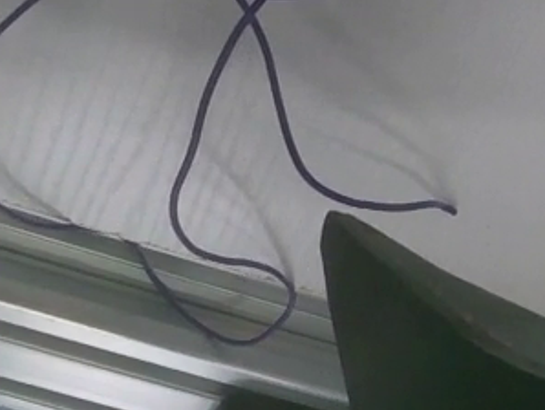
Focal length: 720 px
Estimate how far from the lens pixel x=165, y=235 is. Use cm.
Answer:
21.5 centimetres.
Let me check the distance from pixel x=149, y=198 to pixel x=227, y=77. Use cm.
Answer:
4.6 centimetres.
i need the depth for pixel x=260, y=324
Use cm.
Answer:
24.2 centimetres.
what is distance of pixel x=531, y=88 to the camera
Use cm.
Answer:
19.1 centimetres.
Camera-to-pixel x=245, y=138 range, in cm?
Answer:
19.5 centimetres.
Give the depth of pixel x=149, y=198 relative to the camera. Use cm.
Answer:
20.6 centimetres.
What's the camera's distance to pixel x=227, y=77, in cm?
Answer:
18.2 centimetres.
